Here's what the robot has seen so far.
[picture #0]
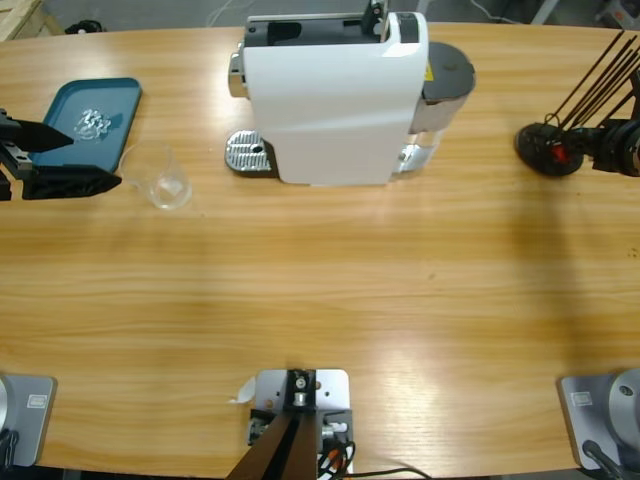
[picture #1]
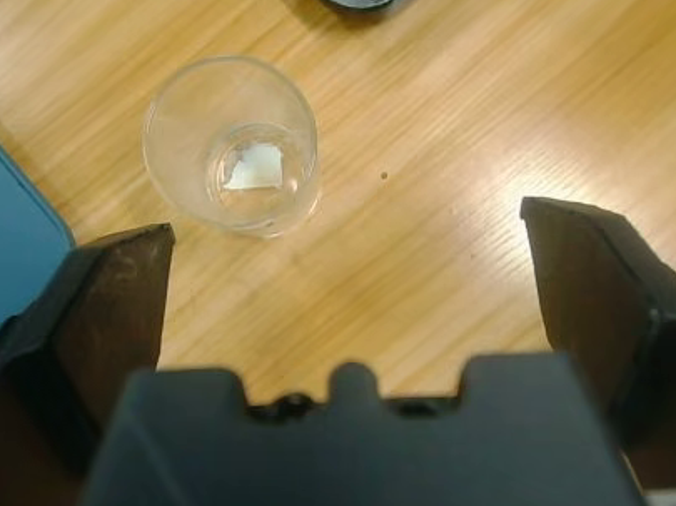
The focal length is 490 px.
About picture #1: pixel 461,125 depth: 28.2 cm
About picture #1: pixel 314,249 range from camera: 28.1 cm
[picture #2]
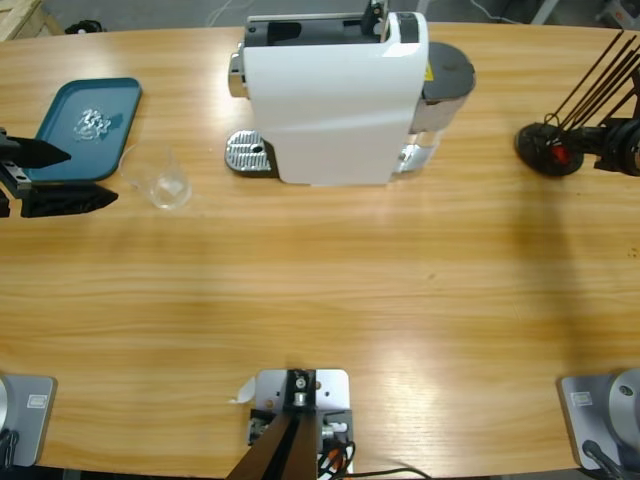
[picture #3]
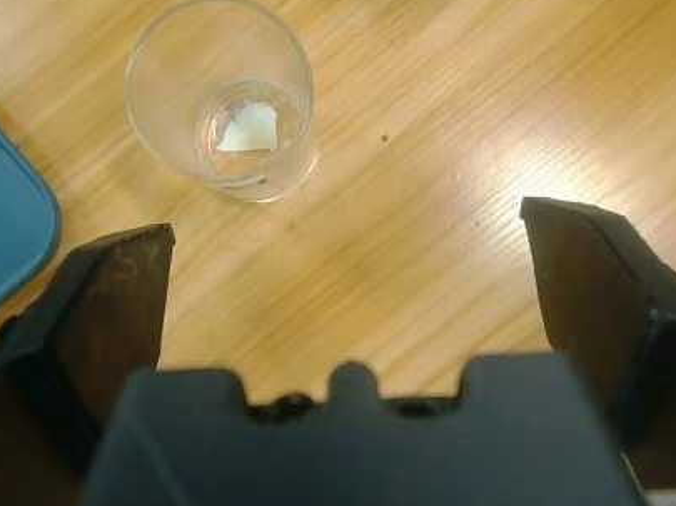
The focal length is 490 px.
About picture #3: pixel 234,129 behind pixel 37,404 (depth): 19.4 cm
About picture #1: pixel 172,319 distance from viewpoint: 28.2 cm
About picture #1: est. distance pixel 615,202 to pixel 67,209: 31.1 cm
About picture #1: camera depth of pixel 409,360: 27.6 cm
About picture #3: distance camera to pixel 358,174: 26.8 cm
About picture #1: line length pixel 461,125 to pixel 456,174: 2.8 cm
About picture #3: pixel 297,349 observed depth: 26.7 cm
